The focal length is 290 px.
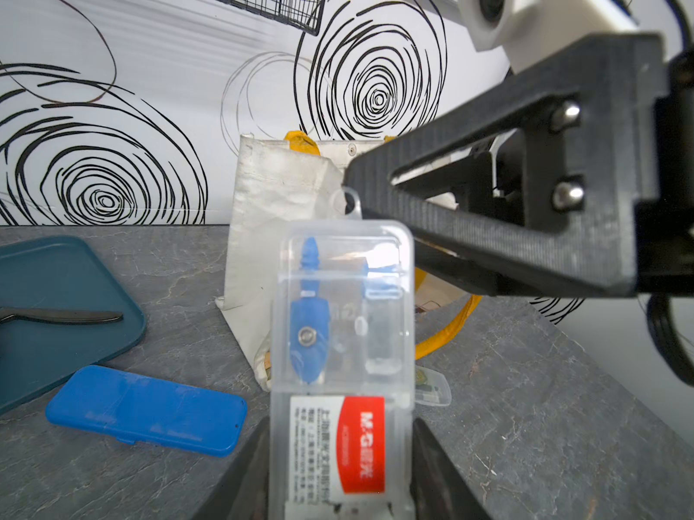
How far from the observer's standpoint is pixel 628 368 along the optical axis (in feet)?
1.684

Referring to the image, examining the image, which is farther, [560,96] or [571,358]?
[571,358]

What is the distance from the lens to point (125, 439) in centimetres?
24.2

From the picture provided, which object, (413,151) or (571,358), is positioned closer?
(413,151)

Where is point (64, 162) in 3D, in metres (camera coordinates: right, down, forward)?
(-0.414, -0.134, 0.422)

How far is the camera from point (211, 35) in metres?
0.416

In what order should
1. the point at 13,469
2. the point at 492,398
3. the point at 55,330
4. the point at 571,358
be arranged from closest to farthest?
the point at 13,469 < the point at 55,330 < the point at 492,398 < the point at 571,358

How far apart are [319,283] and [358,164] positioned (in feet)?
0.131

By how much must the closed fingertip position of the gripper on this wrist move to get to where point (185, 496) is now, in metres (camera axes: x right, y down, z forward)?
(-0.129, 0.128, 0.137)

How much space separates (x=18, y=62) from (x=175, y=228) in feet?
0.820

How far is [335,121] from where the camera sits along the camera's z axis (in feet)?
1.842

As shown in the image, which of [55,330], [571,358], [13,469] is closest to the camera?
[13,469]

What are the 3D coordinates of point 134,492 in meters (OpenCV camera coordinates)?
(-0.167, 0.172, 0.225)

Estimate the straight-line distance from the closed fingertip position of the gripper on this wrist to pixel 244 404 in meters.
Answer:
0.229

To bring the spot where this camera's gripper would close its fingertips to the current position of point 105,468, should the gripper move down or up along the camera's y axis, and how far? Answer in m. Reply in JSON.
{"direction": "down", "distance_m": 0.107}

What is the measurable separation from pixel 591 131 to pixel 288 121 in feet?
1.704

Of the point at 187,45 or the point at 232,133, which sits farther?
the point at 232,133

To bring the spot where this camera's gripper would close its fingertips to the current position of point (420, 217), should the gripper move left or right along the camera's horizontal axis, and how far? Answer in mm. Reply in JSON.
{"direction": "right", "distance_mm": 24}

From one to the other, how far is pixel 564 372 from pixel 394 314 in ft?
1.738

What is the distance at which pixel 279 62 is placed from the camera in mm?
469

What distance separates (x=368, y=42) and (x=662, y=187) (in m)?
0.540

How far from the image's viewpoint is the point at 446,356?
423 mm

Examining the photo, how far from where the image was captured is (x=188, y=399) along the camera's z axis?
273mm

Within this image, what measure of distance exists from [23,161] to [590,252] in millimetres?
623

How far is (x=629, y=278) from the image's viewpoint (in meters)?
0.074

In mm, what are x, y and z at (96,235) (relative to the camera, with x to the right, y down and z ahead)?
(-370, -34, 425)

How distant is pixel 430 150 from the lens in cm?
9.2
